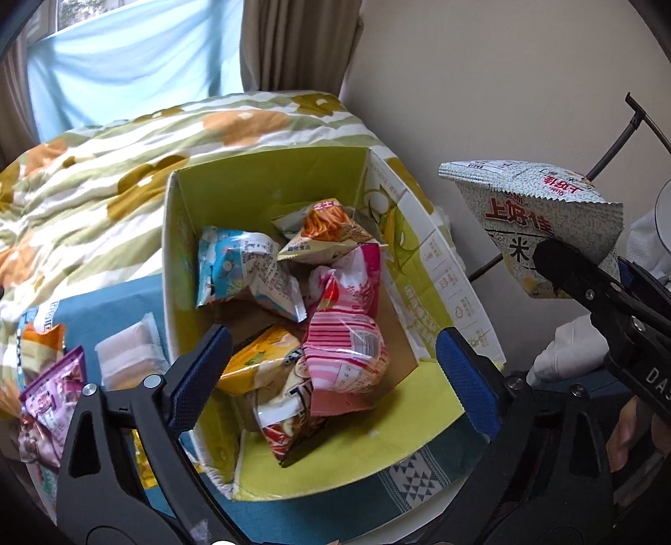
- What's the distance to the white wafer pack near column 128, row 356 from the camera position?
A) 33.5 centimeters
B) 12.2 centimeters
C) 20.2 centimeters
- C
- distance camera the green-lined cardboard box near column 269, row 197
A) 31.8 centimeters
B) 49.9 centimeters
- A
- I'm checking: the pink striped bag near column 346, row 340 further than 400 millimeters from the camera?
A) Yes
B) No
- B
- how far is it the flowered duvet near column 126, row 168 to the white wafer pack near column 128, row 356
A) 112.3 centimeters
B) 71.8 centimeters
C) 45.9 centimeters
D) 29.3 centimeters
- B
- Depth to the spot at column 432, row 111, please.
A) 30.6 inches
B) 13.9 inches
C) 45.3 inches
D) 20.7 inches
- A
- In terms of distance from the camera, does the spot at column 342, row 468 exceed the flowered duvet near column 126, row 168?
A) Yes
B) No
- B
